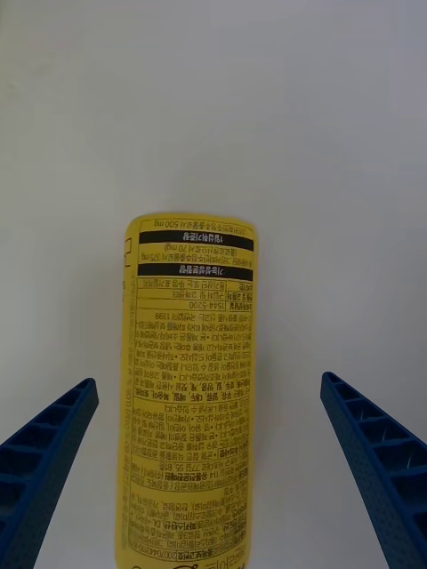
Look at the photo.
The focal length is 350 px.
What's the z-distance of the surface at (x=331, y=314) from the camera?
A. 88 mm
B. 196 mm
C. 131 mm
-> B
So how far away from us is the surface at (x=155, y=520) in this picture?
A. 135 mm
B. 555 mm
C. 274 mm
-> A
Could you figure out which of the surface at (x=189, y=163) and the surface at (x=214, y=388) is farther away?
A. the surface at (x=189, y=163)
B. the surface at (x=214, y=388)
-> A
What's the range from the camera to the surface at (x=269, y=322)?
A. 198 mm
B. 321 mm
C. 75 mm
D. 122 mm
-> A
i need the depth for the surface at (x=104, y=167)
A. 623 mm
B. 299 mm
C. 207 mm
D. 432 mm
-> C
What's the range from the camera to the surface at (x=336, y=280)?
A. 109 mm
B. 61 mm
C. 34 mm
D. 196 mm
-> D
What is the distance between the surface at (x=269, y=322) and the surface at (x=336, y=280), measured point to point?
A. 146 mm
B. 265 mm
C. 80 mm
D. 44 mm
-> D
